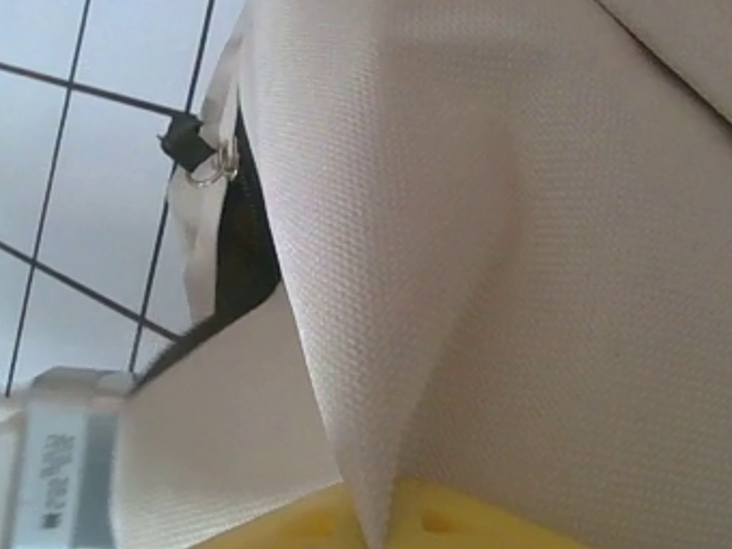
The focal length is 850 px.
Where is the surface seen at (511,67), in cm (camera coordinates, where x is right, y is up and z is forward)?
(2.0, 2.9, 11.7)

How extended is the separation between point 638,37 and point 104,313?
350mm

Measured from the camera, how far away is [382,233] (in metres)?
0.10

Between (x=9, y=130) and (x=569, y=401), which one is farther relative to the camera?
(x=9, y=130)

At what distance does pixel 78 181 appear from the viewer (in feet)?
1.46

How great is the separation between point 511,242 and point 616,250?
0.01 meters

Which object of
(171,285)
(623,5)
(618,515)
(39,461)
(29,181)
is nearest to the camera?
(618,515)

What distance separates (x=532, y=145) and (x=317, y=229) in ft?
0.11

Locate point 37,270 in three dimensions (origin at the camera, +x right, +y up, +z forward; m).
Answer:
(-0.180, 0.003, 0.466)

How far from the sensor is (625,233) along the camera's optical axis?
11.1 cm

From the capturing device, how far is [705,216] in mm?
114

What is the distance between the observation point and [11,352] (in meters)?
0.48

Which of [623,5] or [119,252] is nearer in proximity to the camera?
[623,5]

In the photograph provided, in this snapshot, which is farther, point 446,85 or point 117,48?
point 117,48

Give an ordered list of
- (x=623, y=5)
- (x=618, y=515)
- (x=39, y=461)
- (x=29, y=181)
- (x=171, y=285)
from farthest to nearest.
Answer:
1. (x=29, y=181)
2. (x=171, y=285)
3. (x=39, y=461)
4. (x=623, y=5)
5. (x=618, y=515)

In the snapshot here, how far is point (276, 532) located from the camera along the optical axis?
0.08m

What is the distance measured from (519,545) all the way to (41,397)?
0.14 m

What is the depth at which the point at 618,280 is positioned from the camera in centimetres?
10.8

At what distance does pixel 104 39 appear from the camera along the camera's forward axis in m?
0.43

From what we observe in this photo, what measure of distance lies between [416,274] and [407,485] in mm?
24

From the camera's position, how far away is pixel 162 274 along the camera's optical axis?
1.316ft

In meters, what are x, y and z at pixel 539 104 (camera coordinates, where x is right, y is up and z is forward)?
(0.024, 0.023, 0.116)
